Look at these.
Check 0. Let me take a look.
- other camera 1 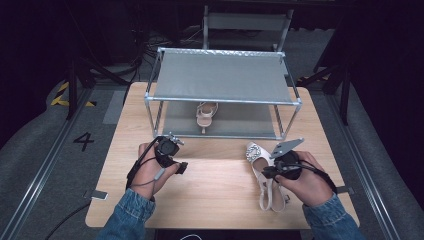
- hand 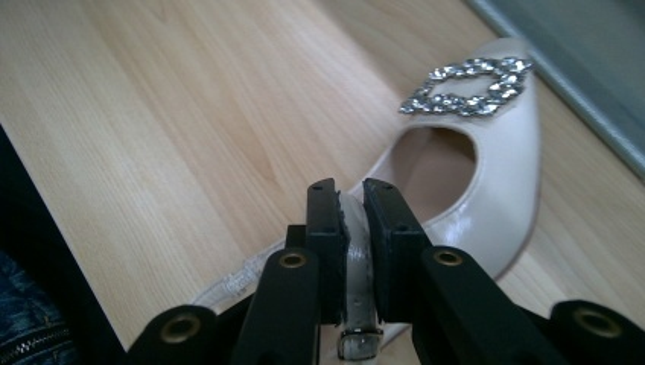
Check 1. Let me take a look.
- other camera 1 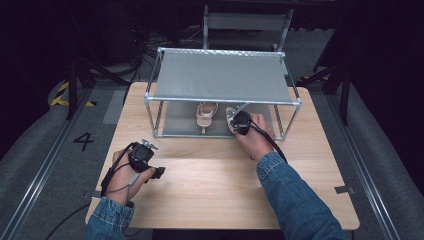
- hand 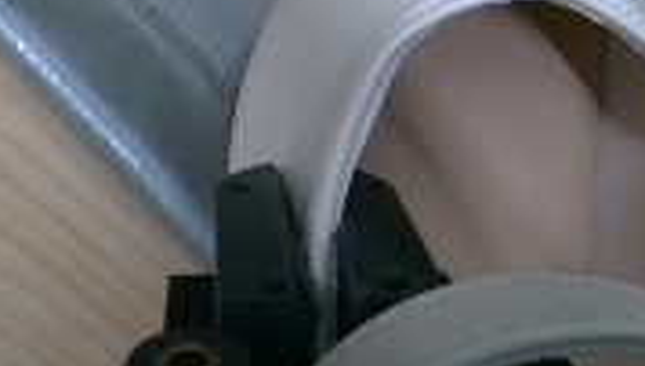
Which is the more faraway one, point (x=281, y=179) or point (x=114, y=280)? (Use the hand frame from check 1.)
Point (x=114, y=280) is deeper.
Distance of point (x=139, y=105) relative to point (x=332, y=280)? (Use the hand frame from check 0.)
Roughly 198 millimetres in a straight line.
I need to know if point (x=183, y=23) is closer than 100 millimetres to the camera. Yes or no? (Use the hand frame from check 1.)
no
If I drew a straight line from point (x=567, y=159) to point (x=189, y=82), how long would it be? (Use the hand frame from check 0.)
Around 250 millimetres.
